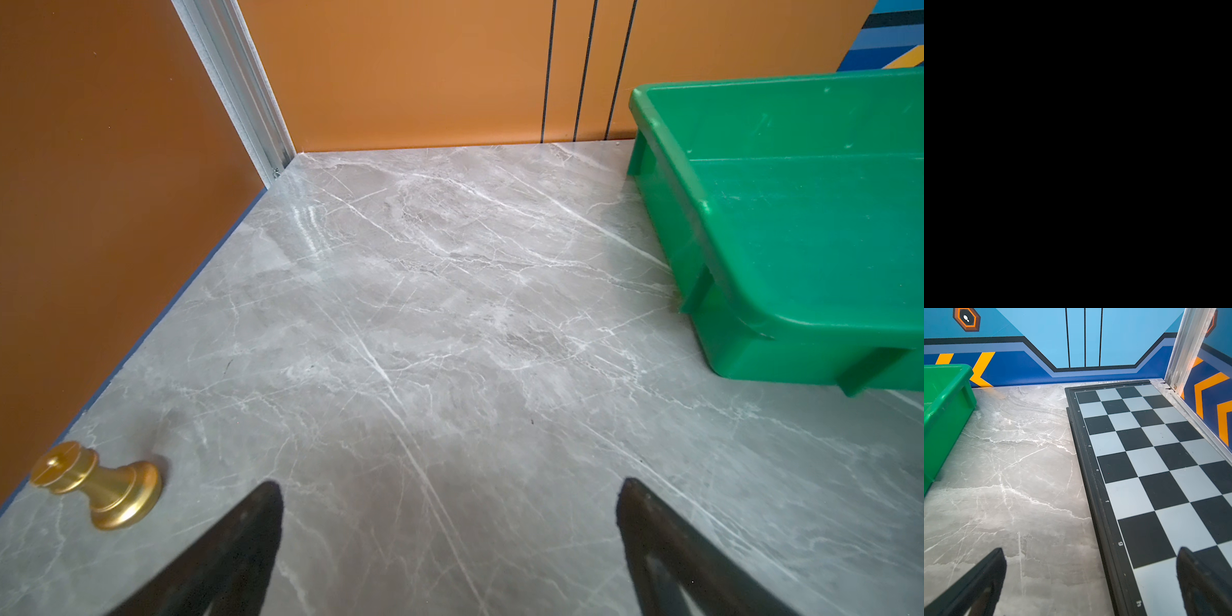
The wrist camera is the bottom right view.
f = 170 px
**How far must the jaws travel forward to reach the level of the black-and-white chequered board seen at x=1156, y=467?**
101 mm

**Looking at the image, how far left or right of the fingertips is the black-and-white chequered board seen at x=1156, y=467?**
right: 69 mm

